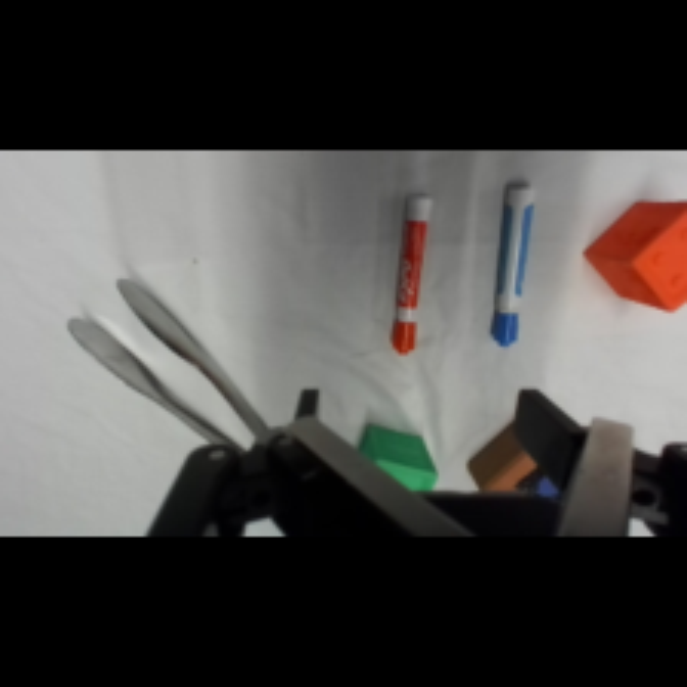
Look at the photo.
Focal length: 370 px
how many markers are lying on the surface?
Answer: two markers
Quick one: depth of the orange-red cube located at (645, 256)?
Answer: 258 mm
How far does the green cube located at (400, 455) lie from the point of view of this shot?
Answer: 317 mm
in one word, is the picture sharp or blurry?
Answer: blurry
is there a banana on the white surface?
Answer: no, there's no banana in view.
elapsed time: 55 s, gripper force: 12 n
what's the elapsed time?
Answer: the elapsed time is 55 s.
